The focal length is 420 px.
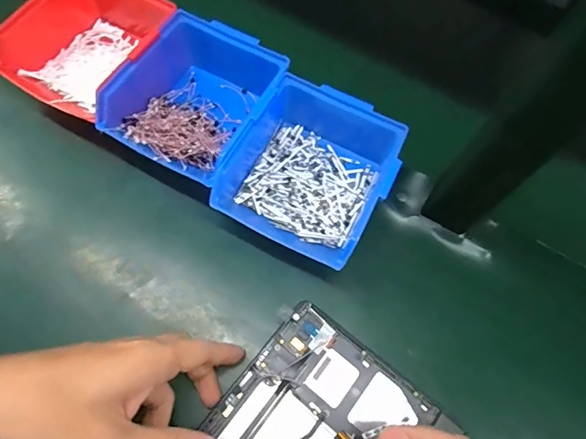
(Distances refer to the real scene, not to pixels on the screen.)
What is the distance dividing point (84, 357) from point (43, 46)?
0.328m

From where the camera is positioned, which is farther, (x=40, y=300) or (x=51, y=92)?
(x=51, y=92)

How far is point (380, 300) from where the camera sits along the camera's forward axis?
370 mm

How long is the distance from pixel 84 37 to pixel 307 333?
384 mm

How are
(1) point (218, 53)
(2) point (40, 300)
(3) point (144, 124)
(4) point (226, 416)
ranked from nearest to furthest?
(4) point (226, 416) → (2) point (40, 300) → (3) point (144, 124) → (1) point (218, 53)

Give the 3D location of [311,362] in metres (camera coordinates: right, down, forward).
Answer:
(0.014, 0.107, 0.314)

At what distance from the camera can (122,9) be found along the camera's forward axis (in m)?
0.466

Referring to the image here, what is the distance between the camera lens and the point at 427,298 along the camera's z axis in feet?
1.202

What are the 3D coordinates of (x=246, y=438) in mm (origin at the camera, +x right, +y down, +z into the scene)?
(-32, 150, 290)

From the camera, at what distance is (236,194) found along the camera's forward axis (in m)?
0.381

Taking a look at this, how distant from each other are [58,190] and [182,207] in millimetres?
113

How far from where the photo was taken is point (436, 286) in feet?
1.213

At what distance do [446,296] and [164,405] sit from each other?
9.47 inches

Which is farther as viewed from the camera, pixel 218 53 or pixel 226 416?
pixel 218 53

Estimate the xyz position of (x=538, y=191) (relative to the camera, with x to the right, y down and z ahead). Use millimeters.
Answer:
(245, -28, 422)

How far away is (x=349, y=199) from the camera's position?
392 mm

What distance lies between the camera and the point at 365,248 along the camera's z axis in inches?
15.15

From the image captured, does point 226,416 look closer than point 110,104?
Yes

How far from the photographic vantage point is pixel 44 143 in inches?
15.77

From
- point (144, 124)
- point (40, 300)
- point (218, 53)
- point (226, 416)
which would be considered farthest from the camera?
point (218, 53)

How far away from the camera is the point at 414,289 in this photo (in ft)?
1.216

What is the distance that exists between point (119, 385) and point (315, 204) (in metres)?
0.221

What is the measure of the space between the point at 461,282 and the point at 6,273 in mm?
386
